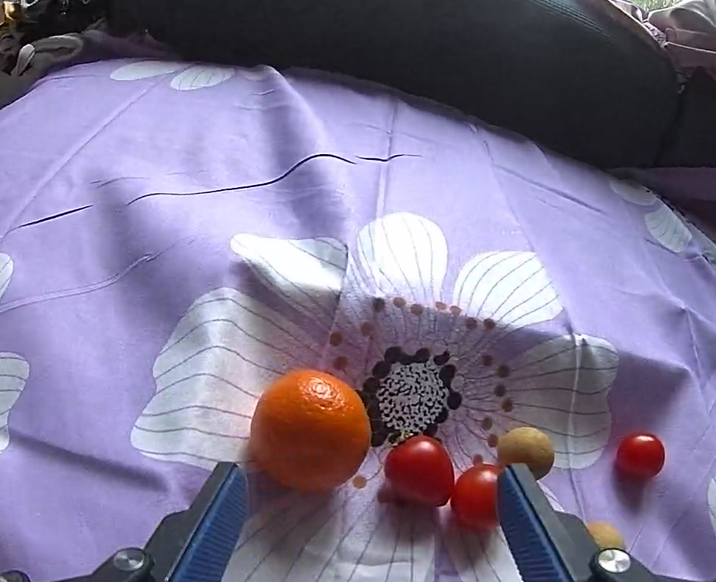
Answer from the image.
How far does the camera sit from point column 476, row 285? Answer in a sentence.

The distance between the lens and point column 476, row 285 is 23.9 cm.

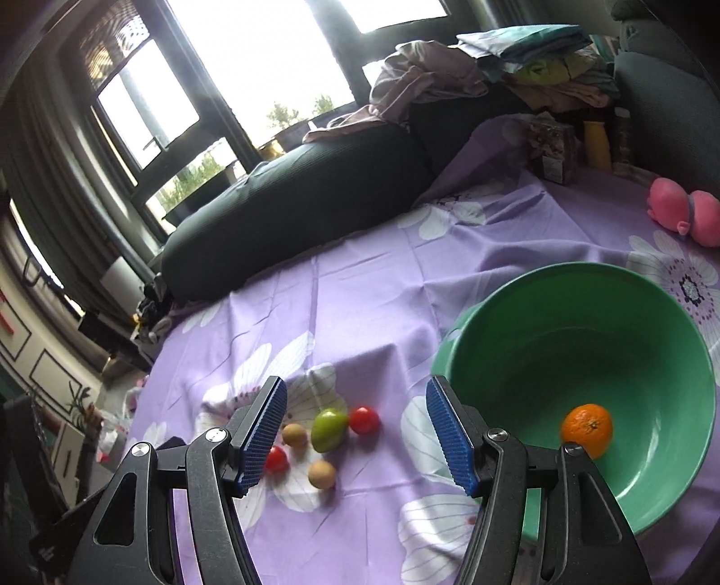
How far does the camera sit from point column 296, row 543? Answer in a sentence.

The distance between the lens and point column 296, row 543 is 17.8 cm.

